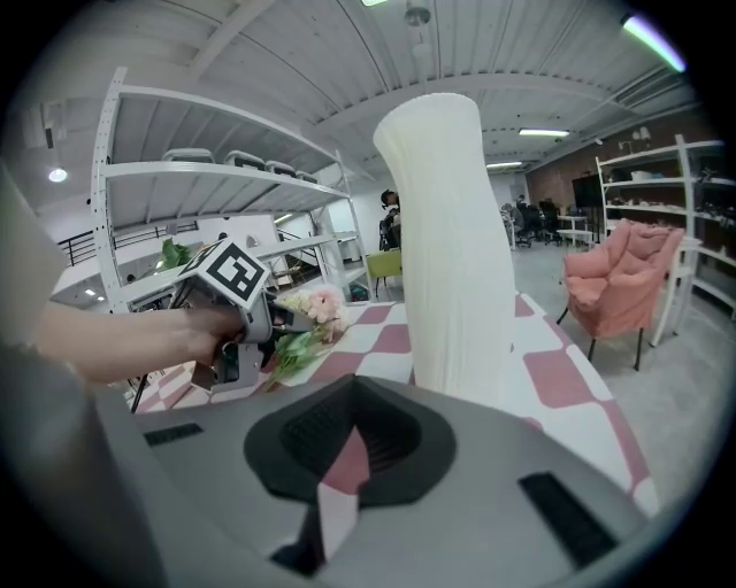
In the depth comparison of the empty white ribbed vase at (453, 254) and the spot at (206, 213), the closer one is the empty white ribbed vase at (453, 254).
